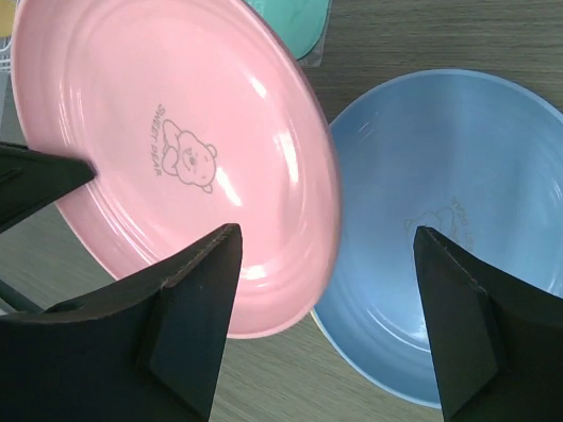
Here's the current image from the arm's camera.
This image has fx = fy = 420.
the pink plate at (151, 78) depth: 8.1 inches
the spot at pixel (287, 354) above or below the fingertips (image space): below
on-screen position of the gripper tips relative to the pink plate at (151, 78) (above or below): below
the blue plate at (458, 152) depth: 10.2 inches
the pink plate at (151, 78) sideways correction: left 3.4 inches
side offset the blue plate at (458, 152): right 3.1 inches
